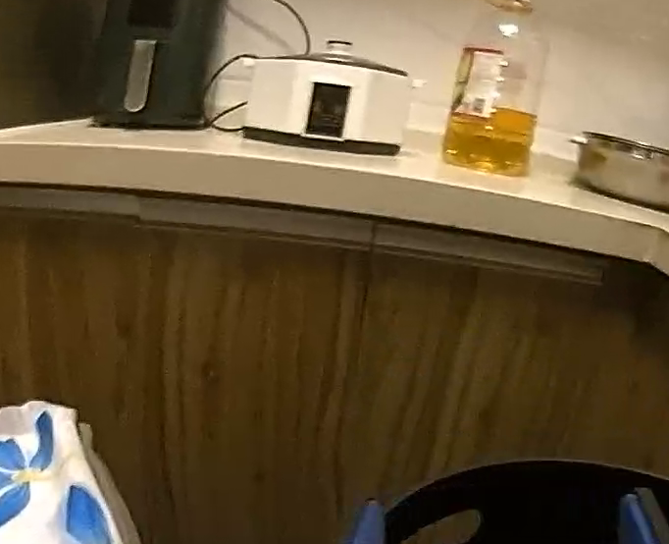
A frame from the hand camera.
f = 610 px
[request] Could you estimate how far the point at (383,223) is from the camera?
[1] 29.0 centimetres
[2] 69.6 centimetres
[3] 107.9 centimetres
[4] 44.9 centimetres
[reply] 2
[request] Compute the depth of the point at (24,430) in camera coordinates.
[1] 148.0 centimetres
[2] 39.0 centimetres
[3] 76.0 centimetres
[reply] 2
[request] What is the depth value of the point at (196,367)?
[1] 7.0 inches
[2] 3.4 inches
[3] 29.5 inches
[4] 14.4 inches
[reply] 3
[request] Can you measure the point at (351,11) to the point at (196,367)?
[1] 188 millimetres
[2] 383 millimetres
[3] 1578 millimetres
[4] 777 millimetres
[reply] 4
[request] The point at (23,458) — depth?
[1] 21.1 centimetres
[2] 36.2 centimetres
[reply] 2
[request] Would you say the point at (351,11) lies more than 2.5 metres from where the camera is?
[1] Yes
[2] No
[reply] 2
